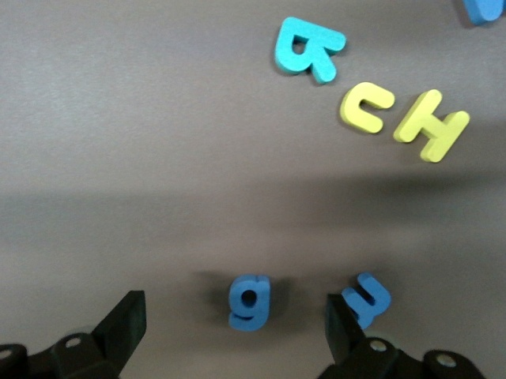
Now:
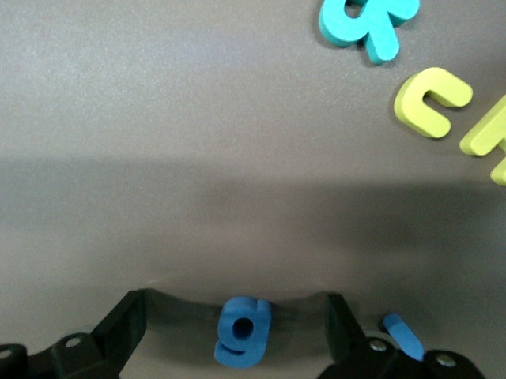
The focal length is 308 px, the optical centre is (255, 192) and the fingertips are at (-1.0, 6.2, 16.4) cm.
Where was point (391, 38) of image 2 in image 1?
[329, 65]
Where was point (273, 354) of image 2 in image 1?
[275, 317]
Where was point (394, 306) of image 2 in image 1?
[364, 266]
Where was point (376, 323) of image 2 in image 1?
[353, 281]
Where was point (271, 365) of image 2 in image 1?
[275, 326]
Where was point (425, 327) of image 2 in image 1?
[391, 279]
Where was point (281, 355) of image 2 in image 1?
[282, 317]
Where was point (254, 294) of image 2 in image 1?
[255, 269]
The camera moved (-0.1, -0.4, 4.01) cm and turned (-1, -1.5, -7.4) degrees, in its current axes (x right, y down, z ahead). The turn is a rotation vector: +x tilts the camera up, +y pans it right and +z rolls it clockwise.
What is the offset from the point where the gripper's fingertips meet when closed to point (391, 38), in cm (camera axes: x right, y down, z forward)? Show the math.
Same point in image 1: (329, 65)
Lens distortion: small
Without the rotation = (329, 65) rotated by (1, 1.5, 7.4) degrees = (354, 69)
Shift in x = 354 - 391 = -37 px
Pixels from centre = 354 - 255 = 99 px
Depth = (focal length × move right - pixels from centre × move ahead) / shift = (308 × (-0.1) - 99 × 4.01) / (-37) = (-30.8 - 396.99) / (-37) = -427.79 / (-37) = 11.6 cm
Right of the camera = (x - centre x) × depth / focal length = (391 - 255) × 11.6 / 308 = 5.1 cm
Down from the camera = (y - centre y) × depth / focal length = (38 - 192) × 11.6 / 308 = -5.8 cm
Offset = (right, down, depth) - fingertips = (5.1, -5.8, 11.6) - (-1.0, 6.2, 16.4) = (6.1, -12.0, -4.8) cm
Between the fingers? no
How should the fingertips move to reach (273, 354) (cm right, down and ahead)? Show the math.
Same point in image 1: (275, 317)
Lens distortion: small
Without the rotation = (275, 317) rotated by (1, 1.5, 7.4) degrees = (267, 313)
Shift in y = 313 - 354 = -41 px
Pixels from centre = 313 - 192 = 121 px
Depth = (focal length × move down - pixels from centre × move ahead) / shift = (308 × (-0.4) - 121 × 4.01) / (-41) = (-123.2 - 485.21) / (-41) = -608.41 / (-41) = 14.8 cm
Right of the camera = (x - centre x) × depth / focal length = (273 - 255) × 14.8 / 308 = 0.9 cm
Down from the camera = (y - centre y) × depth / focal length = (354 - 192) × 14.8 / 308 = 7.8 cm
Offset = (right, down, depth) - fingertips = (0.9, 7.8, 14.8) - (-1.0, 6.2, 16.4) = (1.9, 1.6, -1.6) cm
Between the fingers? maybe
